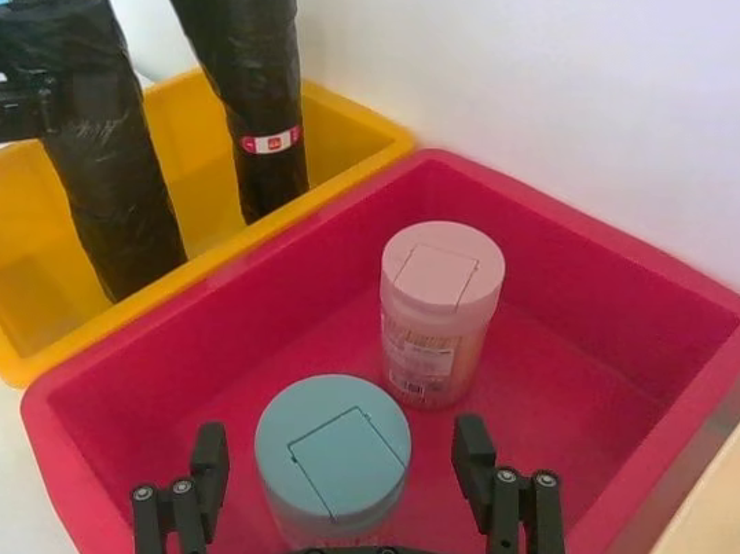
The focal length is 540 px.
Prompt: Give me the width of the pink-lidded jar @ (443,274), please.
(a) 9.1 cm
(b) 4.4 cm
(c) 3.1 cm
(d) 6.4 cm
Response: (b) 4.4 cm

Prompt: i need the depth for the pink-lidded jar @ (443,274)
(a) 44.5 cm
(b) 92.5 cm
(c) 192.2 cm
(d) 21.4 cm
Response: (d) 21.4 cm

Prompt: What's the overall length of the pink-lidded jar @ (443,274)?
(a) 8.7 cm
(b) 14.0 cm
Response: (a) 8.7 cm

